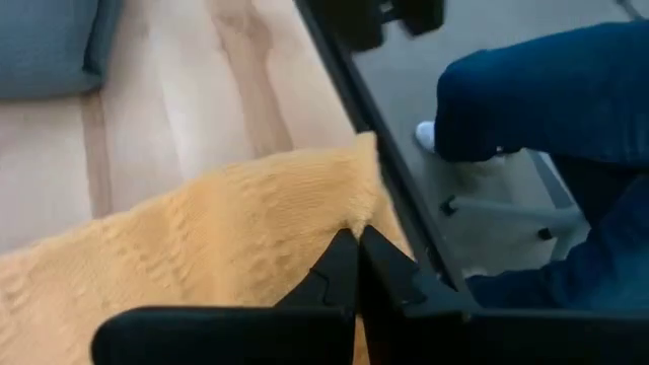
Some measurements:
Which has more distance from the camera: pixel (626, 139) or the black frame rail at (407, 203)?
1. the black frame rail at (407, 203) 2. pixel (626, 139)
2
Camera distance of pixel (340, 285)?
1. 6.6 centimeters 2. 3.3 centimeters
1
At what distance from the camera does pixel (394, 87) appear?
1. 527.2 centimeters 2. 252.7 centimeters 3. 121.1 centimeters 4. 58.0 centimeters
3
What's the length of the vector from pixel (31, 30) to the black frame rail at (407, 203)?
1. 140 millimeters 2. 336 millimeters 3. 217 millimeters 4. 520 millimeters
3
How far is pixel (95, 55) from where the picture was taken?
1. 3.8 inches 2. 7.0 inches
2
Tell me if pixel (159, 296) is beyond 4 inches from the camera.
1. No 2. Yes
2
